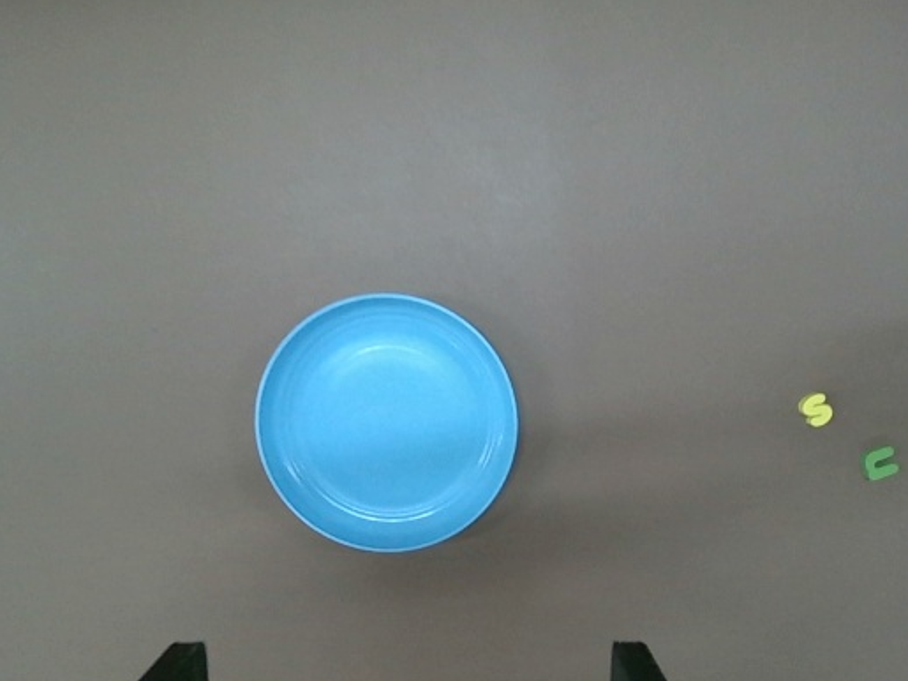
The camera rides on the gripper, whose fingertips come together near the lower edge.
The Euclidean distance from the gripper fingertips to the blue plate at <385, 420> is thirty-seven centimetres.
